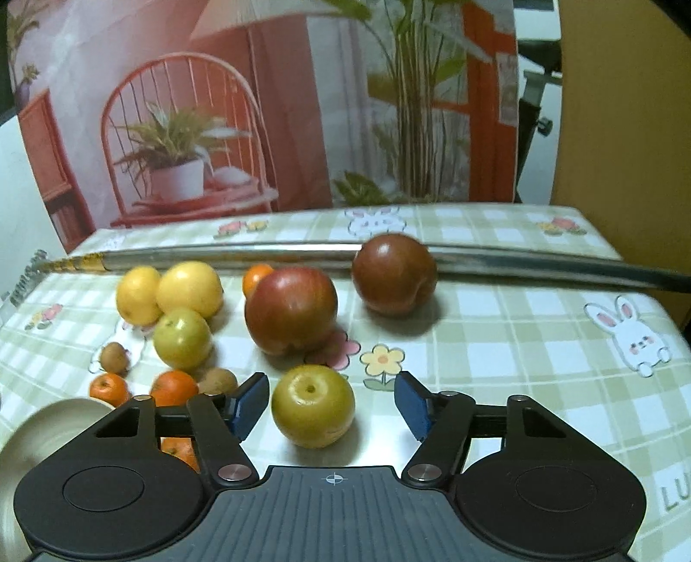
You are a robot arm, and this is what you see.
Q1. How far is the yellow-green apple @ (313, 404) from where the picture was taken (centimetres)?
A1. 15.8 centimetres.

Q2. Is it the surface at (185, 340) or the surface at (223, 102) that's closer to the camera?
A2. The surface at (185, 340).

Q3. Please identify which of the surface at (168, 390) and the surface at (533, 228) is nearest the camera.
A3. The surface at (168, 390).

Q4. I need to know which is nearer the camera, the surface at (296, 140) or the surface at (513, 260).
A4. The surface at (513, 260).

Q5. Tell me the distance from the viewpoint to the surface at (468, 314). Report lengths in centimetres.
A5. 24.9 centimetres.

